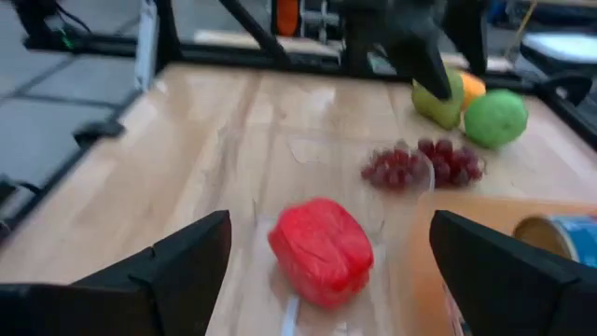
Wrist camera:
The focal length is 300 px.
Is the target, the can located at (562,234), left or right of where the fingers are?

It's right for the can located at (562,234).

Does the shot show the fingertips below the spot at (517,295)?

No.

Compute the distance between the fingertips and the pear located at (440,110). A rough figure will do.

Something like 17 inches.

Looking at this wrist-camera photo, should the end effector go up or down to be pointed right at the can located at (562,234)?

Down from the camera's view.

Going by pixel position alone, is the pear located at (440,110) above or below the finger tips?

The pear located at (440,110) appears above the finger tips in the picture.

